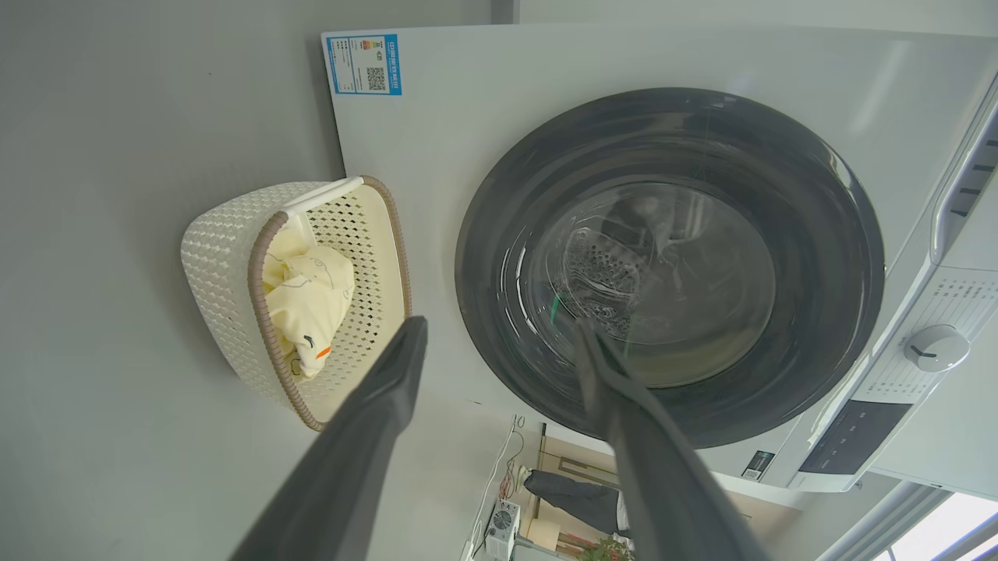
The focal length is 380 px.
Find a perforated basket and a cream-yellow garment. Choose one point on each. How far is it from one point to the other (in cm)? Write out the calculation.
Perforated basket: at (345, 207), depth ≈ 47.3 cm
Cream-yellow garment: at (309, 298), depth ≈ 44.1 cm
Difference across the image ≈ 11.4 cm
Depth difference = 47.3 - 44.1 = 3.2 cm
Total distance = √(difference across the image² + depth difference²) = √(11.4² + 3.2²) = 11.8 cm
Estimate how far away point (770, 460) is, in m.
0.525
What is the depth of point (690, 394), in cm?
49.0
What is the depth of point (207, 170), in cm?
40.8
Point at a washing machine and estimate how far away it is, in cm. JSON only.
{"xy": [705, 184], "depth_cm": 39.2}
